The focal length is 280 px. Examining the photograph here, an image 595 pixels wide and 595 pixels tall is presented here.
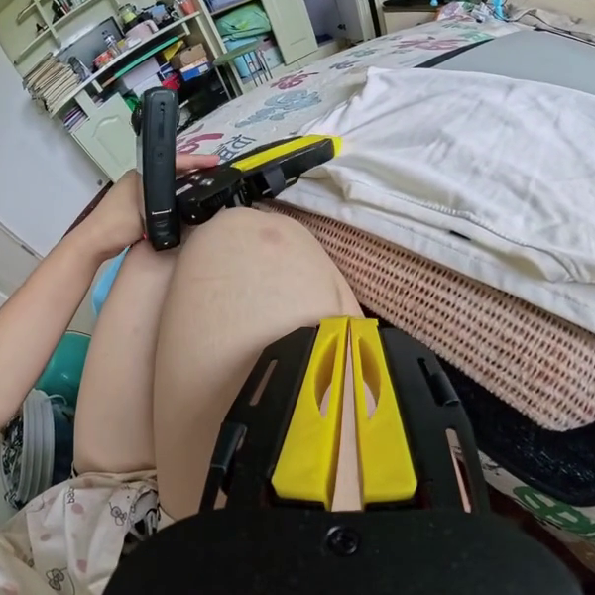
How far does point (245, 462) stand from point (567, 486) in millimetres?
248

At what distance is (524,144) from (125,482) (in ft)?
1.817

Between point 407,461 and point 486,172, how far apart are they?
0.966ft

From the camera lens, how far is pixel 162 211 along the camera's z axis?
24.4cm

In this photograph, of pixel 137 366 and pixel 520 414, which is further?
pixel 137 366

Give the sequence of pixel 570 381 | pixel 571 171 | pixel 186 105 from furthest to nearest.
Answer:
pixel 186 105, pixel 571 171, pixel 570 381

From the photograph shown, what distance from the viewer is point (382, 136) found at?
31.4cm

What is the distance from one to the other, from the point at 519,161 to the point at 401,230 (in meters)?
0.167

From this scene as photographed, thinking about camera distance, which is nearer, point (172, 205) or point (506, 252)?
point (506, 252)

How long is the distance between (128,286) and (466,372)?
0.336 m

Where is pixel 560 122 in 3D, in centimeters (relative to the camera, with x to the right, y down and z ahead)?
(32.1, -24.6, 21.8)

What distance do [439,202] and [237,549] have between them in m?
0.276

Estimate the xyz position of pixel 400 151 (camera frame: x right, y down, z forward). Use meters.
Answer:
(0.111, -0.172, 0.287)

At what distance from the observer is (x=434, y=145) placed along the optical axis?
0.894ft

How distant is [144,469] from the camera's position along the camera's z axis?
0.220m

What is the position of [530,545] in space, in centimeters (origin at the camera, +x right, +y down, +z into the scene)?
(4.4, 4.8, 2.7)

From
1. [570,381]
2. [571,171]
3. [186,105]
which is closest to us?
[570,381]

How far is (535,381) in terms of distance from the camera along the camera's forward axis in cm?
15.2

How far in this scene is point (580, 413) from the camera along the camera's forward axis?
123 mm

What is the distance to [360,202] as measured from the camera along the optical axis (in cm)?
26.9

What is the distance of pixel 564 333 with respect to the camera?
0.147 metres

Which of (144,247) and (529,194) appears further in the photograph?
(144,247)

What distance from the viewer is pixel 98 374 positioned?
0.243m
